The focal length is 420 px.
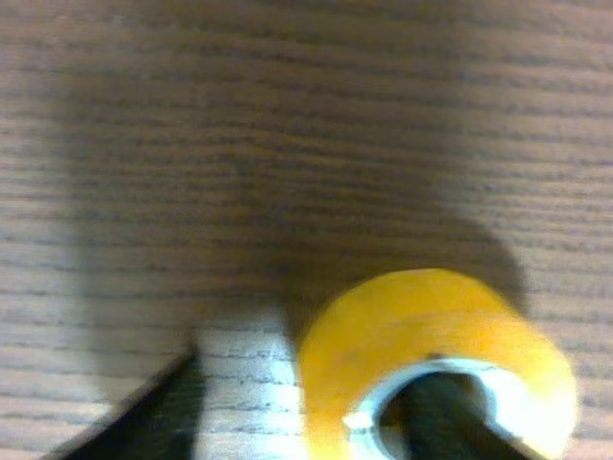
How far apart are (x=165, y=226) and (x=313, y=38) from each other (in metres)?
0.047

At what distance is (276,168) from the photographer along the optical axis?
8.4 cm

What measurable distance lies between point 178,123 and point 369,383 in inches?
2.42

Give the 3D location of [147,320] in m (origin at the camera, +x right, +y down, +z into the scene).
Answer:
(-0.036, 0.020, 0.092)

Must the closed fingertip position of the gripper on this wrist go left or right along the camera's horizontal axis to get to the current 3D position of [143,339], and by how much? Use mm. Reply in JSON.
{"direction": "left", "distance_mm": 35}

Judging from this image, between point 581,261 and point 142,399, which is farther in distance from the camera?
point 581,261

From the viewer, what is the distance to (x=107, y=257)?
87mm

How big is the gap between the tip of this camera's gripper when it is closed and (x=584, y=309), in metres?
0.071

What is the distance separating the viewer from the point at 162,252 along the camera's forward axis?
0.088m

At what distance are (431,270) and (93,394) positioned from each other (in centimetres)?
8.4

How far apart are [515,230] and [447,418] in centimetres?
4.7

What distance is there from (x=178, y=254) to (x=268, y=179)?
2.5 cm

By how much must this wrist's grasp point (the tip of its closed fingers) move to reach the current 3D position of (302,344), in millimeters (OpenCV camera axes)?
(1, -7, 1)

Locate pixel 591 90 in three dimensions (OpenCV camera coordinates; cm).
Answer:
(5.8, -2.9, 8.5)

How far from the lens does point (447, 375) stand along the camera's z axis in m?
0.079

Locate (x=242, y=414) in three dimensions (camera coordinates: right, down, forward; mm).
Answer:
(-16, 45, 101)

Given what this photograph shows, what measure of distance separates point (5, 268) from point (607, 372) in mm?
145

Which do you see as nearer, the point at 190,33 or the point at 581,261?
the point at 190,33

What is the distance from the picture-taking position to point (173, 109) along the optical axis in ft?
0.260

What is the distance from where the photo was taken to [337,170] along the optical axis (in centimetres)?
8.5

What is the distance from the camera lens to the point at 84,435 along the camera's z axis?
0.100m

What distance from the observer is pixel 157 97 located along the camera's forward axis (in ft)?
0.258

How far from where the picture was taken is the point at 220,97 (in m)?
0.079

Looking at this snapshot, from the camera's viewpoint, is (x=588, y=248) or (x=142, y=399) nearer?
(x=142, y=399)
